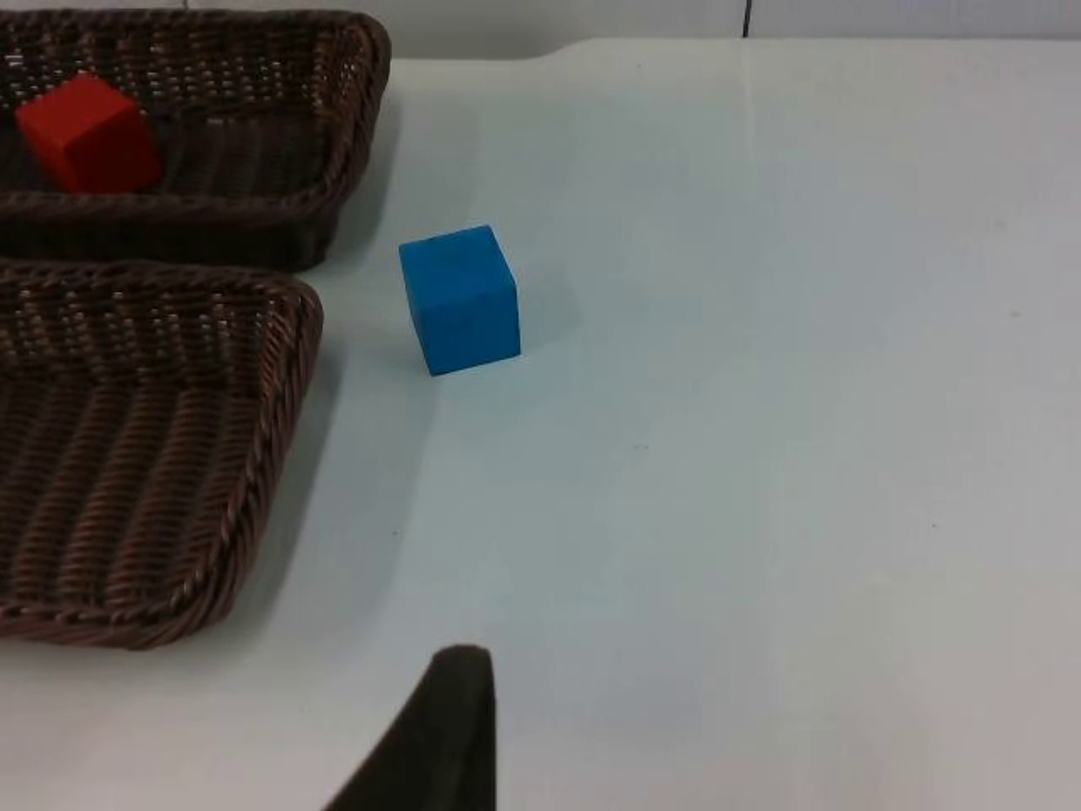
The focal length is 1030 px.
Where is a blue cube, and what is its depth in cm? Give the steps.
Pixel: (460, 283)
Opposite edges: (448, 235), (478, 364)
Apparent size = √((478 − 448)² + (364 − 235)²) = 132 px
Real size ≈ 6.6 cm
Distance = focal length × real size ÷ apparent size = 1030 × 6.6 ÷ 132 = 51.5 cm
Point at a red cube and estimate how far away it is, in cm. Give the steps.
Pixel: (88, 134)
Opposite edges: (45, 166), (141, 115)
Apparent size = √((141 − 45)² + (166 − 115)²) = 109 px
Real size ≈ 6.1 cm
Distance = focal length × real size ÷ apparent size = 1030 × 6.1 ÷ 109 = 57.6 cm
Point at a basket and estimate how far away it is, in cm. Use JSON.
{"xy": [156, 379], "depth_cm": 51.0}
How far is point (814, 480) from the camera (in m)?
0.47
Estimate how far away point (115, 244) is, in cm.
54.3
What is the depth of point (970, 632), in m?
0.42
